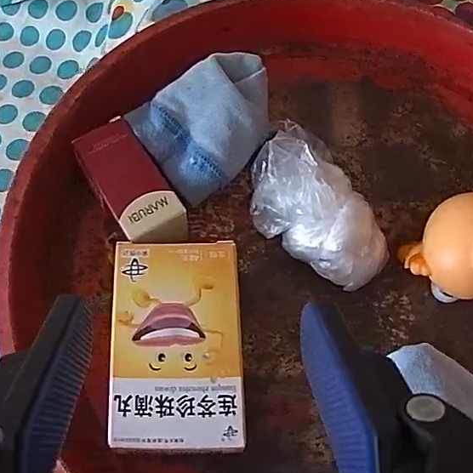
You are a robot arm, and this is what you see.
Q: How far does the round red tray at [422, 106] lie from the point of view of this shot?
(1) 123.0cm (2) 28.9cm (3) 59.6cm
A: (2) 28.9cm
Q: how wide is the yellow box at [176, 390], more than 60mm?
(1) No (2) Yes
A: (1) No
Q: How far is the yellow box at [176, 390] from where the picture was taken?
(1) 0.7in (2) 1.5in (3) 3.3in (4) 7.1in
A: (4) 7.1in
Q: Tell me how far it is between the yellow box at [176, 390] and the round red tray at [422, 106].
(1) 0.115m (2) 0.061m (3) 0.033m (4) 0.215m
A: (4) 0.215m
